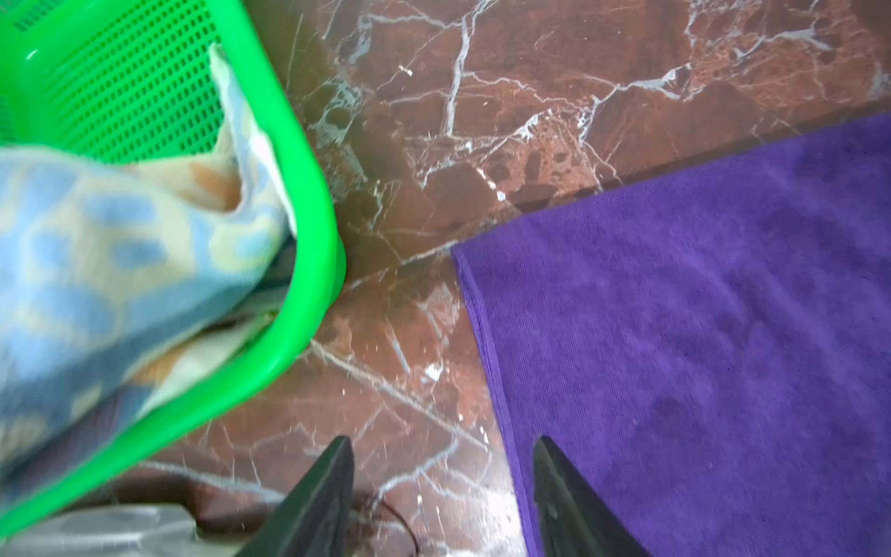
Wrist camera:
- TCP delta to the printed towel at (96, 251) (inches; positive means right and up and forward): [-4.3, 2.0, 1.2]
